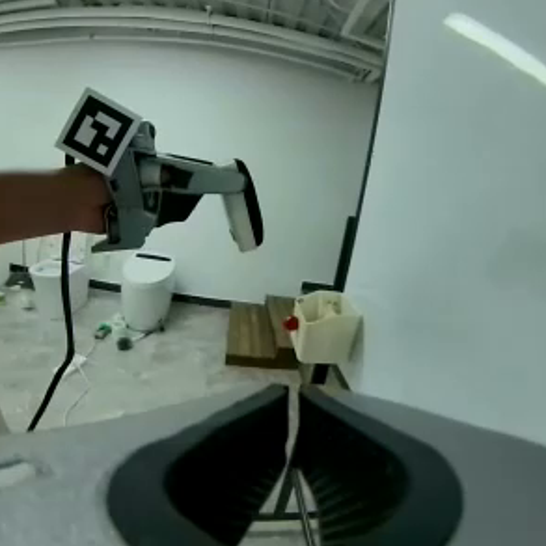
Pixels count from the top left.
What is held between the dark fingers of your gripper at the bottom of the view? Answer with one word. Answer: Nothing
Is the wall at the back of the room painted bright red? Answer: No, the back wall is white.
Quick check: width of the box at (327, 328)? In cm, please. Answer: About 10.6 centimeters
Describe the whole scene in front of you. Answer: You are in a room with white walls, a pale floor and exposed pipes along the ceiling. On the left, an arm reaches in with a grey handheld device that has a black-and-white square marker on it, and white toilet-like fixtures stand on the floor behind it. Near the middle are brown wooden steps and a cream-coloured bin-like container, with a large pale panel on the right.
